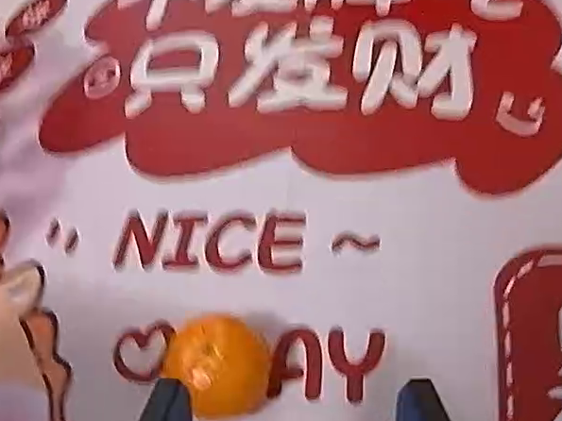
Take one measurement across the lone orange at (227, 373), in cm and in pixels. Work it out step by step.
Real span ≈ 4.2 cm
Edges: (184, 323), (258, 409)
Span in pixels = √((258 - 184)² + (409 - 323)²) = 113 px
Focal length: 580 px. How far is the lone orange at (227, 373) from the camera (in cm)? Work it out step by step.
Depth = focal length × real span / span in pixels = 580 × 4.2 / 113 = 21.6 cm
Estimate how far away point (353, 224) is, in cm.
26.3
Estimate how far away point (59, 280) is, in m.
0.270
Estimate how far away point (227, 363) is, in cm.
20.3
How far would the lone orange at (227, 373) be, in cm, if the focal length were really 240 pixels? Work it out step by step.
Depth = focal length × real span / span in pixels = 240 × 4.2 / 113 = 8.9 cm
